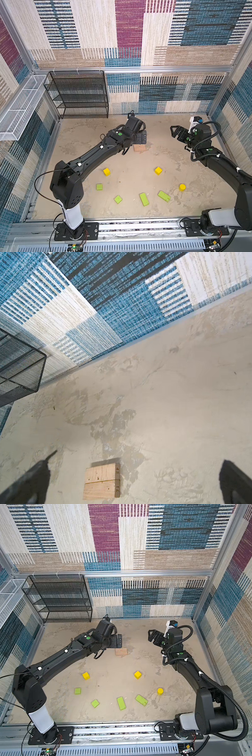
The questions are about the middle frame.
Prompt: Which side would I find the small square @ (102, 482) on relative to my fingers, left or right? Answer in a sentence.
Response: Aligning the TCP with the small square @ (102, 482) requires a shift to the left.

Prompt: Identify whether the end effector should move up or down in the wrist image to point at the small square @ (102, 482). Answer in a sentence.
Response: Pointing the TCP at the small square @ (102, 482) means moving it in the image down.

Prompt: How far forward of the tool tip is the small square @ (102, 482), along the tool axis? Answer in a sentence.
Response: Only counting the approach direction, the small square @ (102, 482) is forward of the fingertip plane by 13.7 cm.

